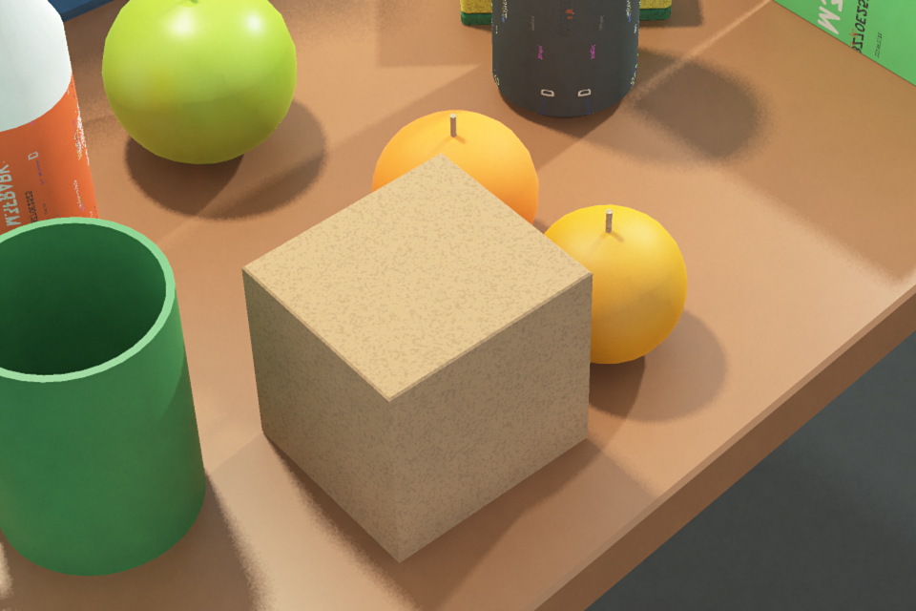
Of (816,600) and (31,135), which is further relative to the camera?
(816,600)

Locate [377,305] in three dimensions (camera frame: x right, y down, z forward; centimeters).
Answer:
(-2.8, 0.0, 78.7)

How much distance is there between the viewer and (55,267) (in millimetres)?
811

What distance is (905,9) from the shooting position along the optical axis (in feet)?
3.205

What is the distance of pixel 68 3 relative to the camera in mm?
1042

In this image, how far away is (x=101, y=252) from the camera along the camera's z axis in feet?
2.643

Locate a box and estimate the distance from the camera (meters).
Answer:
(421, 352), 0.771 meters

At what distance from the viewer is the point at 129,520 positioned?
0.804 metres

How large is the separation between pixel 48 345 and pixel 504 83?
0.253m

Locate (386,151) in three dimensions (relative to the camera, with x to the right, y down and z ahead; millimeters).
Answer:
(-28, -61, 900)

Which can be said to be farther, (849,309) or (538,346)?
(849,309)

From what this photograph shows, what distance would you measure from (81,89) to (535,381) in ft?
0.994

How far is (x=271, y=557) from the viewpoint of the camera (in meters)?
0.824

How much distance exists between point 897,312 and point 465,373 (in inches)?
8.64

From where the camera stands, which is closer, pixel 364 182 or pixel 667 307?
pixel 667 307

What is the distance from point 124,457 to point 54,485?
27mm

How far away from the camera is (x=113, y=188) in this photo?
0.963m

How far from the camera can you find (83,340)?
840mm
